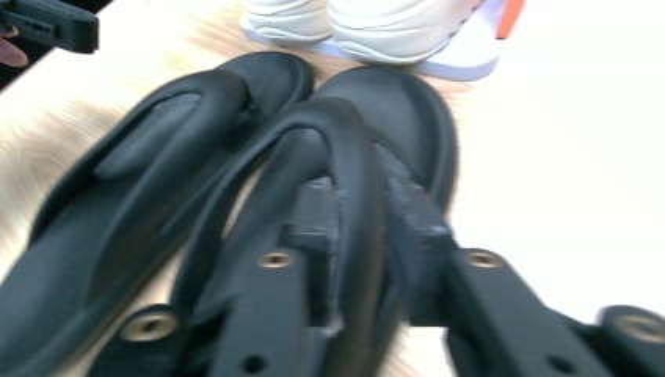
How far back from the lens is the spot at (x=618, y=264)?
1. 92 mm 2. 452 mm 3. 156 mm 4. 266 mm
3

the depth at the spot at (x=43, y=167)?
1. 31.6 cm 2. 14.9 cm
1

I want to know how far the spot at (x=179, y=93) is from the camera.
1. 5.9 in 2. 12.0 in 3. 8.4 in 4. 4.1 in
3

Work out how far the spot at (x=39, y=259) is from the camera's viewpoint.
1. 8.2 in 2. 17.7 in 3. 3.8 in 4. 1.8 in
1

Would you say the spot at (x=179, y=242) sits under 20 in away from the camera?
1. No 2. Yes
2

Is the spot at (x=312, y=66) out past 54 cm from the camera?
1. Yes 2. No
2

